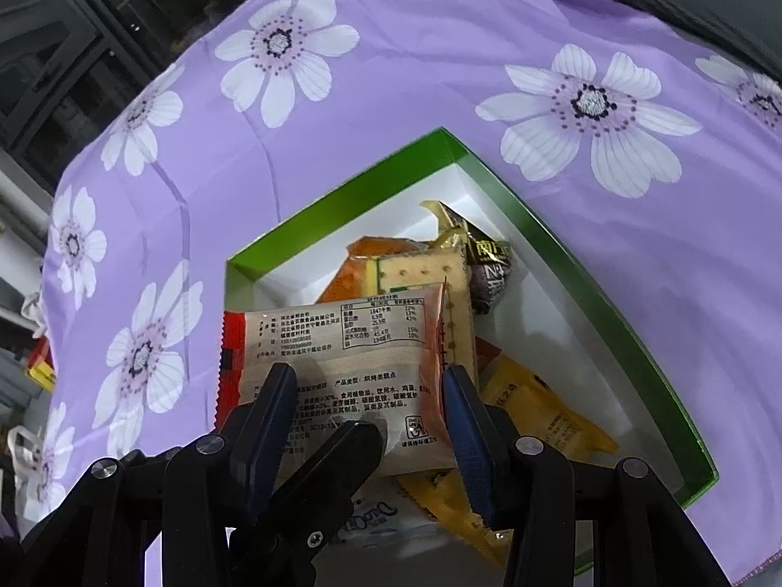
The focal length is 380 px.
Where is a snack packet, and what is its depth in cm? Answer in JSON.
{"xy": [490, 258], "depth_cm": 20.1}
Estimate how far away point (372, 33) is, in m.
0.462
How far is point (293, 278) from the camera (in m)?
0.310
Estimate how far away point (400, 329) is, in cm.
12.0
